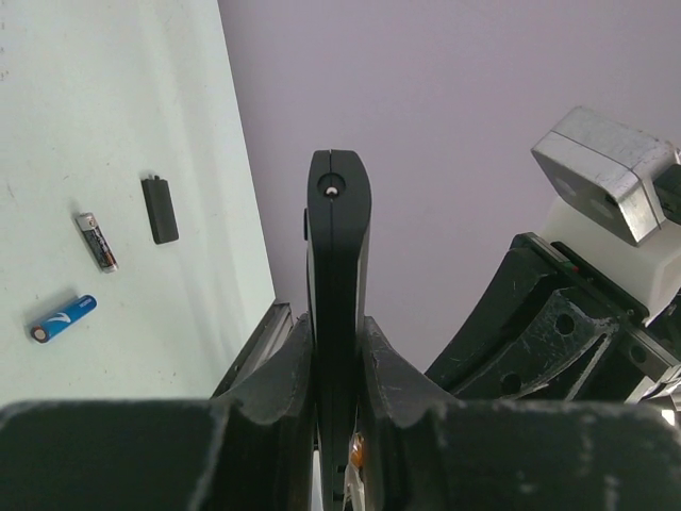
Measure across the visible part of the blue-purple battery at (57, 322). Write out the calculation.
Actual span ≈ 4.1 cm
Endpoints: (34, 338), (93, 298)
Span in the image = √((93 − 34)² + (338 − 298)²) = 71 px
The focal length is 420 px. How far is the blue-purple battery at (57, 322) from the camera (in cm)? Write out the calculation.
Depth = focal length × actual span / span in the image = 420 × 4.1 / 71 = 24.3 cm
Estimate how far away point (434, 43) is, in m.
0.705
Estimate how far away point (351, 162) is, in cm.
9.2
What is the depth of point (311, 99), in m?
0.733
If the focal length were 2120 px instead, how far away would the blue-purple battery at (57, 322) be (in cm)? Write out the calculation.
Depth = focal length × actual span / span in the image = 2120 × 4.1 / 71 = 122.4 cm
